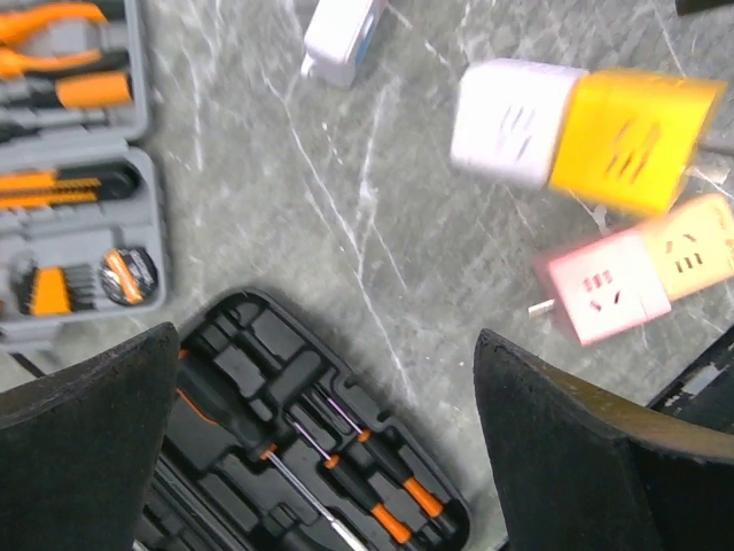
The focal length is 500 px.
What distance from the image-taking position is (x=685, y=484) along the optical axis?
5.8 cm

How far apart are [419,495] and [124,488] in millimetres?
281

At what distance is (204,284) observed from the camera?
0.380m

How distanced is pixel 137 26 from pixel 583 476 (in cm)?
41.0

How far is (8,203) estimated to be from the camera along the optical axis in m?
0.359

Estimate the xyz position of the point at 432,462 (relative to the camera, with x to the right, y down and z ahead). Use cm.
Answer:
(4.6, 13.2, 35.0)

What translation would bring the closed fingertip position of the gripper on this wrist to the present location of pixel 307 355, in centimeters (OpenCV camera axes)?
(-3.1, 4.0, 21.1)

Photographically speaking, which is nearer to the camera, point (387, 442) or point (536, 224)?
point (387, 442)

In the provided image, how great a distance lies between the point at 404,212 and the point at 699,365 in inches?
9.91

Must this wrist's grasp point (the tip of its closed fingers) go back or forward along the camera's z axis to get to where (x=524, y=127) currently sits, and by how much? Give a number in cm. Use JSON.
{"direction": "forward", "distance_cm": 11.7}

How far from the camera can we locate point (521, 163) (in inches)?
10.78

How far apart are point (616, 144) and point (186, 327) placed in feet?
0.956

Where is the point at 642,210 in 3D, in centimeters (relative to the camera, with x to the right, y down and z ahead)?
(14.0, -3.3, 25.6)

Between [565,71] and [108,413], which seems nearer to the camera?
[108,413]

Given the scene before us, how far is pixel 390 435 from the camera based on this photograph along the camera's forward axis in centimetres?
35.7

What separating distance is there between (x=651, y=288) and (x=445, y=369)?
14.9 cm

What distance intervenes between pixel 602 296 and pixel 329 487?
0.744 feet

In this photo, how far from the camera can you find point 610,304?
1.049ft

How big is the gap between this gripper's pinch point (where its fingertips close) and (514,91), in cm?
18.4

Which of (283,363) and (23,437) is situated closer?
(23,437)

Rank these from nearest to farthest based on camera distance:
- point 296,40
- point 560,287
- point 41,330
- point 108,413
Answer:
point 108,413 < point 560,287 < point 41,330 < point 296,40

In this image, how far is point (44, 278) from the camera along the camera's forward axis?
14.29 inches

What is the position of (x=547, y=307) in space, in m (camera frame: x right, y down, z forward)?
(0.137, 0.024, 0.381)

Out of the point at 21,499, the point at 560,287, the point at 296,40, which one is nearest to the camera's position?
the point at 21,499

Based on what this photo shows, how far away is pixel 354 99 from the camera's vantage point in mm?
383

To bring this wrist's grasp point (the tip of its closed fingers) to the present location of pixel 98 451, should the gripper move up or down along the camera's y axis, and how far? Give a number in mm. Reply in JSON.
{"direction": "down", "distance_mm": 17}

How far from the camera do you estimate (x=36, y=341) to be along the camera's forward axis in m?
0.341
